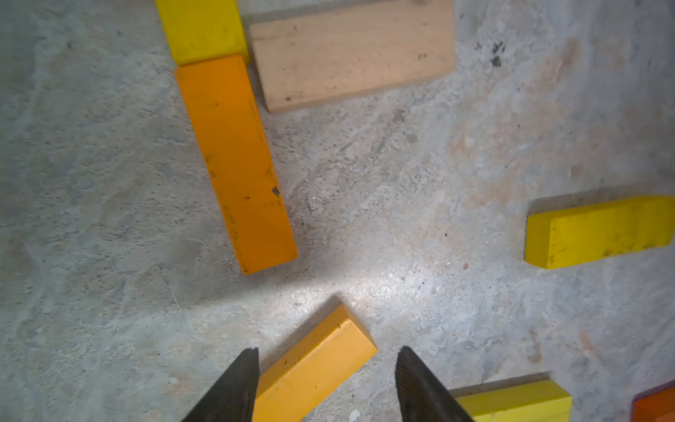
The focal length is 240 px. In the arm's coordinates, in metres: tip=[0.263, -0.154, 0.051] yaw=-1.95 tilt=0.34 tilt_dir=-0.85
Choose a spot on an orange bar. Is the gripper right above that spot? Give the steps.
Orange bar: at (214, 82)
Where the gripper would land: (316, 302)
Error right in the picture ~ -0.042 m
Error up in the picture ~ 0.103 m
Picture right, in the arm's axes = (cos(yaw), sin(yaw)) = (cos(-1.95), sin(-1.95)) = (-0.370, -0.929)
Picture up, in the arm's axes = (-sin(yaw), cos(yaw)) = (0.929, -0.370)
Move = error right * picture right + error up * picture up = -0.042 * (-0.370, -0.929) + 0.103 * (0.929, -0.370) = (0.111, 0.001) m
Goal = tip + move = (0.263, -0.154) + (0.111, 0.001) = (0.374, -0.153) m
Length of the move = sqrt(0.111**2 + 0.001**2) = 0.111 m
Lined up (within 0.02 m)? 0.111 >= 0.02, so no
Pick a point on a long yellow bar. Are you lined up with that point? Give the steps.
Long yellow bar: at (329, 355)
Where the gripper would land: (316, 302)
Error right in the picture ~ 0.005 m
Error up in the picture ~ -0.022 m
Picture right, in the arm's axes = (cos(yaw), sin(yaw)) = (cos(-1.95), sin(-1.95)) = (-0.370, -0.929)
Picture up, in the arm's axes = (-sin(yaw), cos(yaw)) = (0.929, -0.370)
Move = error right * picture right + error up * picture up = 0.005 * (-0.370, -0.929) + (-0.022) * (0.929, -0.370) = (-0.022, 0.003) m
Goal = tip + move = (0.263, -0.154) + (-0.022, 0.003) = (0.241, -0.151) m
Length of the move = sqrt((-0.022)**2 + 0.003**2) = 0.022 m
Lined up (within 0.02 m)? 0.022 >= 0.02, so no
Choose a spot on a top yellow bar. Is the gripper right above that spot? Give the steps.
Top yellow bar: at (202, 24)
Where the gripper would land: (316, 302)
Error right in the picture ~ -0.044 m
Error up in the picture ~ 0.121 m
Picture right, in the arm's axes = (cos(yaw), sin(yaw)) = (cos(-1.95), sin(-1.95)) = (-0.370, -0.929)
Picture up, in the arm's axes = (-sin(yaw), cos(yaw)) = (0.929, -0.370)
Move = error right * picture right + error up * picture up = -0.044 * (-0.370, -0.929) + 0.121 * (0.929, -0.370) = (0.129, -0.004) m
Goal = tip + move = (0.263, -0.154) + (0.129, -0.004) = (0.392, -0.158) m
Length of the move = sqrt(0.129**2 + (-0.004)**2) = 0.129 m
Lined up (within 0.02 m)? 0.129 >= 0.02, so no
